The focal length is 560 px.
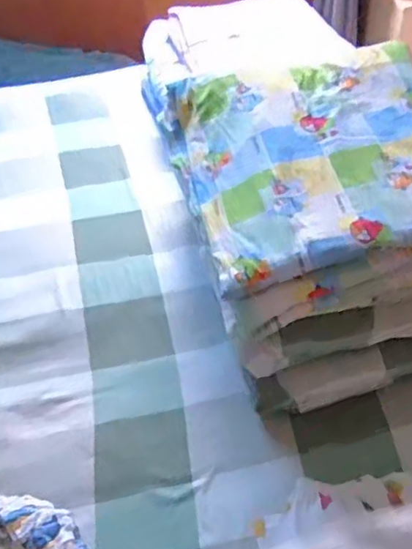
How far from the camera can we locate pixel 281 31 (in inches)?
60.87

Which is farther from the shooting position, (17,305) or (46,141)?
(46,141)

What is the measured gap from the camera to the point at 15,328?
1.24 meters

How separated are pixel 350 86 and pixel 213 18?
61.4cm

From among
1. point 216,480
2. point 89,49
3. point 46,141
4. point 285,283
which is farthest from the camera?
point 89,49

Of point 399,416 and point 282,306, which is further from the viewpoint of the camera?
point 399,416

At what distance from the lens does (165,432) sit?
105.1cm

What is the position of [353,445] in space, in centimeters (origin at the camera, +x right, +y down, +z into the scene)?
(27.0, 31.3, 98.5)

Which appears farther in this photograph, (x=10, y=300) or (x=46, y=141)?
(x=46, y=141)

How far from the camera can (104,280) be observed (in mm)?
1296

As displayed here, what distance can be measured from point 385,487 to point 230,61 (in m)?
1.08

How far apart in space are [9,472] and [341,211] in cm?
74.4

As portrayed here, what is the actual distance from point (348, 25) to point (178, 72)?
108.0 centimetres

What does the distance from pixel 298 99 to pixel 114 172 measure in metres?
0.59

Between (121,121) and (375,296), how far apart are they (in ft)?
3.30

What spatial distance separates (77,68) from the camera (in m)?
2.23

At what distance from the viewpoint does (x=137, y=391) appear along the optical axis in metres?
1.12

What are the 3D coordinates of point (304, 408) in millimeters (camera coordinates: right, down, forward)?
(181, 246, 1003)

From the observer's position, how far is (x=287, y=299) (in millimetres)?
887

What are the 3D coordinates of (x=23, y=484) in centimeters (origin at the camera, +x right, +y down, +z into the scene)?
(-32.3, 37.4, 98.9)

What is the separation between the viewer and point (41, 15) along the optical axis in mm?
2182

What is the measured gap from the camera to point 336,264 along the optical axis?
0.89 m

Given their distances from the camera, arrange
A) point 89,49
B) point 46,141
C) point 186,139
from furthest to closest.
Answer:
point 89,49 → point 46,141 → point 186,139
